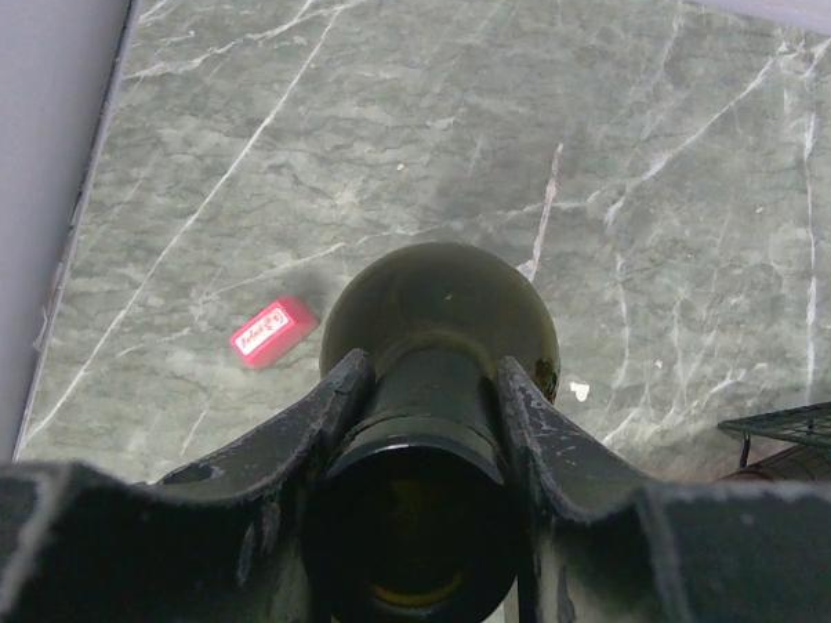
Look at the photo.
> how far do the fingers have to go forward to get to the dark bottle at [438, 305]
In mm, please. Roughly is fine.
22 millimeters.
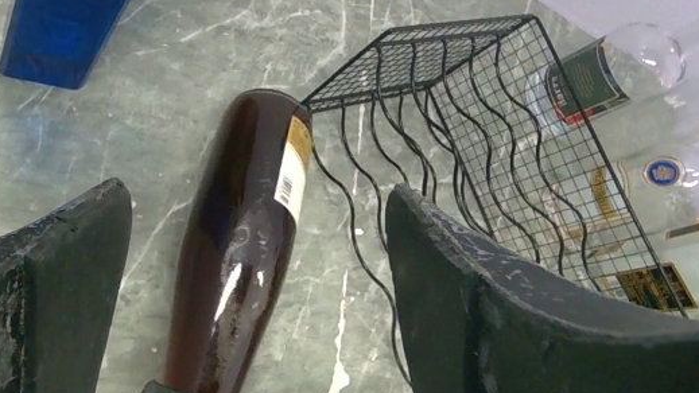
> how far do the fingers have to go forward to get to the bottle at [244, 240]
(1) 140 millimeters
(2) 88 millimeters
(2) 88 millimeters
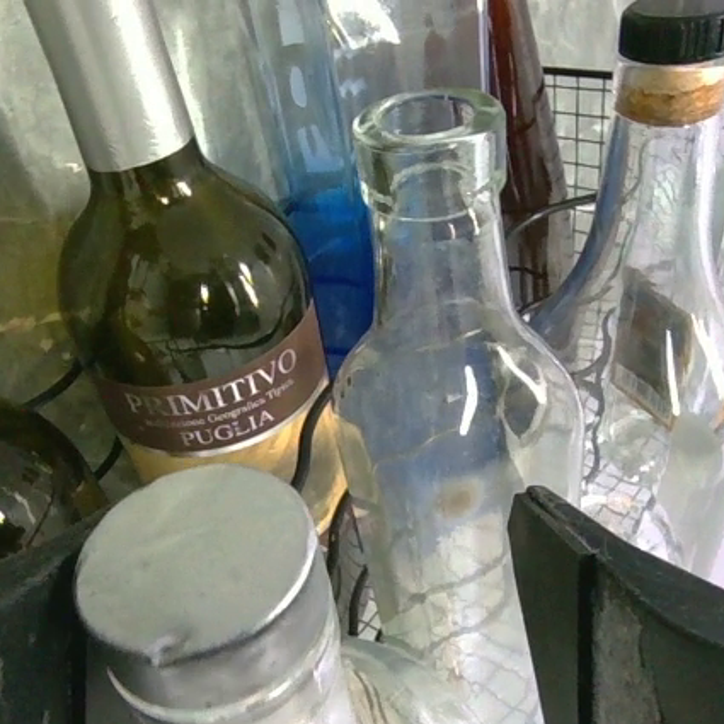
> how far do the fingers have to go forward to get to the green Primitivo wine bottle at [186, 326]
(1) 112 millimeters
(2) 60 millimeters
(2) 60 millimeters
